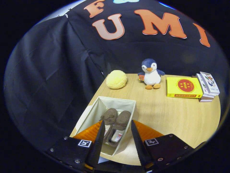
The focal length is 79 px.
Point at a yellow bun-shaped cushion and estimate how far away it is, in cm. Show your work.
Location: (116, 79)
Opposite edges: (105, 80), (127, 78)
Apparent span = sqrt((127 - 105)^2 + (80 - 78)^2) = 22 px
Actual span ≈ 16.1 cm
Distance = focal length * actual span / apparent span = 79 * 16.1 / 22 = 57.8 cm
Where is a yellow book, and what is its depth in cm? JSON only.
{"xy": [184, 87], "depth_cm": 38.2}
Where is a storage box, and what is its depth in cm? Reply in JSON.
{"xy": [96, 109], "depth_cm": 37.3}
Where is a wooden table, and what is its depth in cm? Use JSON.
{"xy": [172, 117], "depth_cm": 33.6}
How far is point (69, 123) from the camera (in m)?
0.718
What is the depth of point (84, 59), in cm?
78.6
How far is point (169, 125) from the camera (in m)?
0.311
